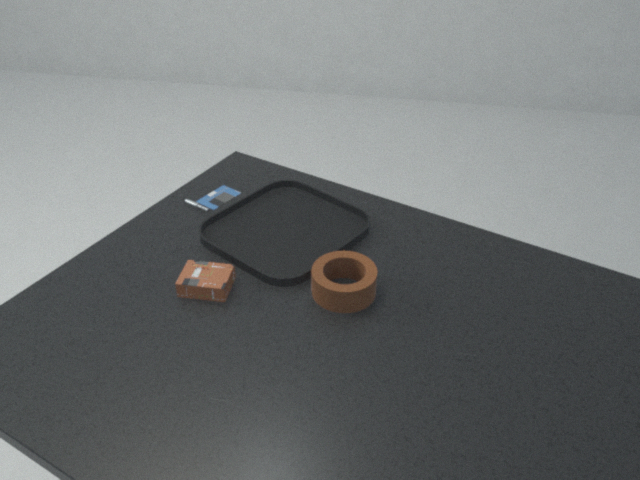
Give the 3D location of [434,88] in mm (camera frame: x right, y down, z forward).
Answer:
(717, -948, 3952)

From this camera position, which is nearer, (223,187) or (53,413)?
(53,413)

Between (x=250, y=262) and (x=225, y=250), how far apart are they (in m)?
0.053

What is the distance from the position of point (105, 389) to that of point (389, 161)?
2.596 meters

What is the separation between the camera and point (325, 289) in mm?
1071

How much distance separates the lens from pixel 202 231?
1274mm

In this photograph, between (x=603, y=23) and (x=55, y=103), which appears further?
(x=55, y=103)

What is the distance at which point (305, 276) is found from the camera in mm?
1150

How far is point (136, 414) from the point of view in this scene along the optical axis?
91.4 cm

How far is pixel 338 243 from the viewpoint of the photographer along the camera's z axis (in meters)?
1.246

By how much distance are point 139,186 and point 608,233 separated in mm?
2235

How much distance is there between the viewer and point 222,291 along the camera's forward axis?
1095mm

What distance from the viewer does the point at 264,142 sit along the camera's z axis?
3.542 m

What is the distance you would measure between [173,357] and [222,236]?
0.327 metres

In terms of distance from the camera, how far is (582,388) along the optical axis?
95.4cm

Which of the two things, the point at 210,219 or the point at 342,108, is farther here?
the point at 342,108

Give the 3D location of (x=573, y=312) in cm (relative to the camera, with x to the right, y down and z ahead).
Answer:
(43.8, 12.5, 109.1)
